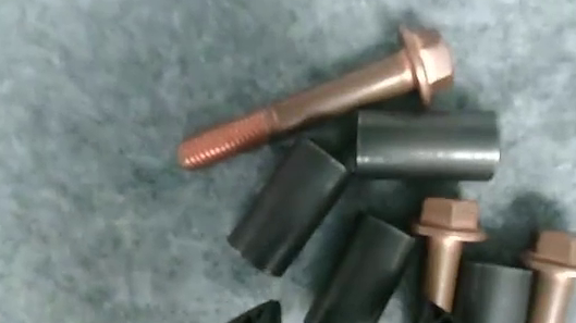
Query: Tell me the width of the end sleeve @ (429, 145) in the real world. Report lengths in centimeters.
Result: approximately 1.5cm
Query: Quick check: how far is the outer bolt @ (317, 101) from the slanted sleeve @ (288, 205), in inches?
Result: approximately 1.1in
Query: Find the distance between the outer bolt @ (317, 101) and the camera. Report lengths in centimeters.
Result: approximately 12.3cm
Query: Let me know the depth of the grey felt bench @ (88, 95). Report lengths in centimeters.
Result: approximately 13.7cm
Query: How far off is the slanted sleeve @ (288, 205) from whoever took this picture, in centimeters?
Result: approximately 12.1cm
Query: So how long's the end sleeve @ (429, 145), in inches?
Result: approximately 1.3in
